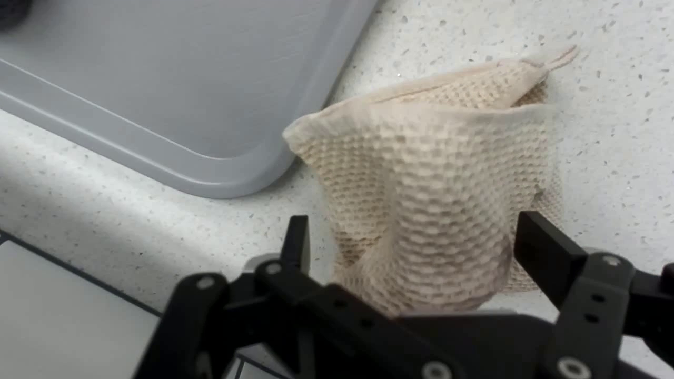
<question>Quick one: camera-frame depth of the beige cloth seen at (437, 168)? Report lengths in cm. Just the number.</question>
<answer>12.6</answer>
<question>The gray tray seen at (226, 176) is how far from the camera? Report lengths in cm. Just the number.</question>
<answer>23.1</answer>
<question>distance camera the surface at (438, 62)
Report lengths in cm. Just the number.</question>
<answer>20.1</answer>
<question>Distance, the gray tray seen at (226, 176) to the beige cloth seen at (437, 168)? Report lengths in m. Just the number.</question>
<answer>0.145</answer>
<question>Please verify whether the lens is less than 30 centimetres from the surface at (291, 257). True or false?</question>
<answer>true</answer>
